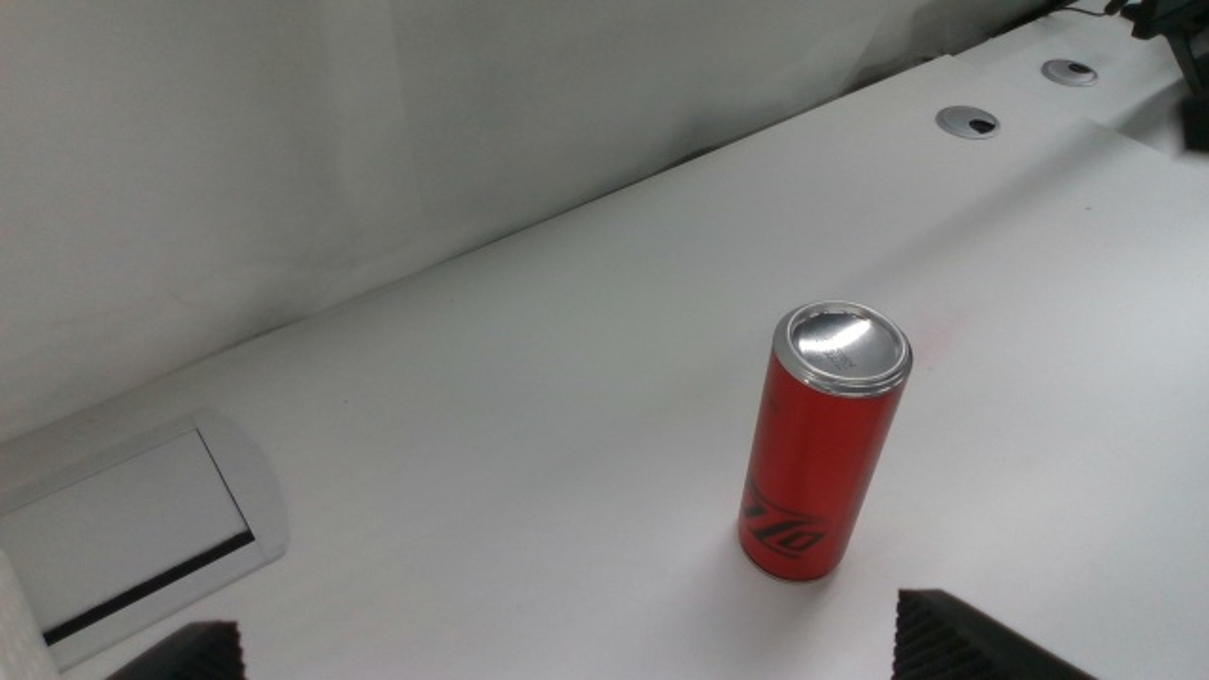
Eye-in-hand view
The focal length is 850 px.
Can you estimate how wide the can actually is? Tell me briefly.
Answer: The real-world width of the can is close to 0.049 metres.
When you look at this picture and think about how far things are from the camera, which would you say is nearer, the can or the panel? Tell me briefly.
Answer: Depth-wise, of the can and the panel, the nearer is the can.
